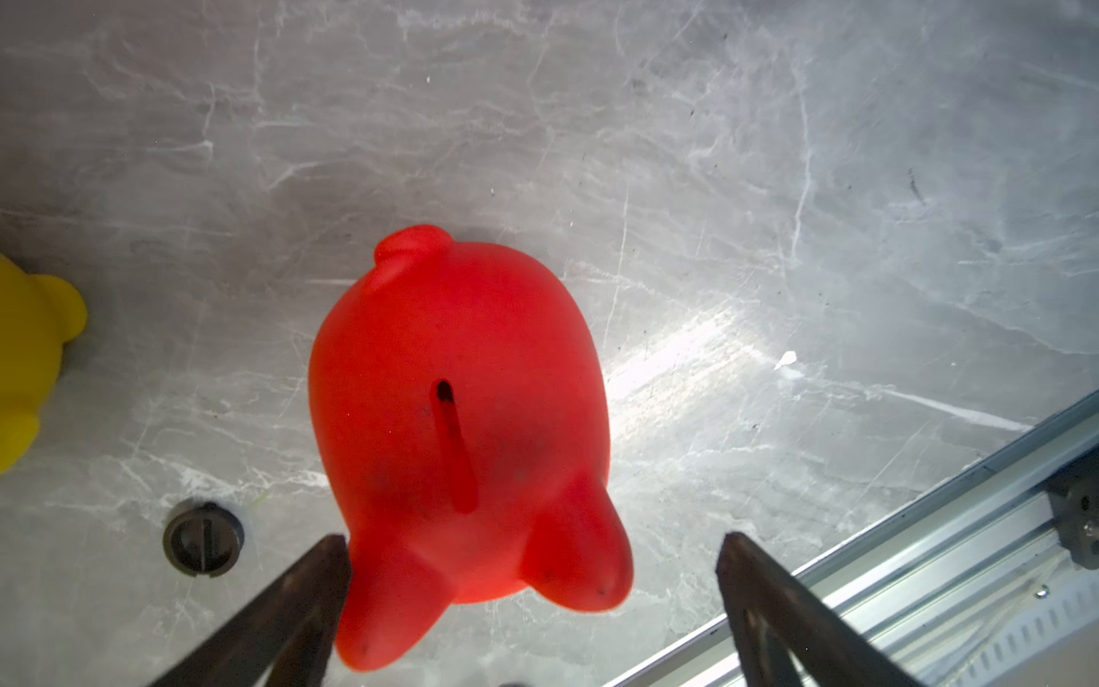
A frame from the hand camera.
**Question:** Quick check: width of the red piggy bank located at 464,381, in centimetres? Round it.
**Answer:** 8 centimetres

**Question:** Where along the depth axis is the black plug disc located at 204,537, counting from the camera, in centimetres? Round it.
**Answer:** 19 centimetres

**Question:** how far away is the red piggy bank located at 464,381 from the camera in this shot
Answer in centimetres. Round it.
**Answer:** 10 centimetres

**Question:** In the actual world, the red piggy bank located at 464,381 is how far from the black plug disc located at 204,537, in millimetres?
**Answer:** 193 millimetres

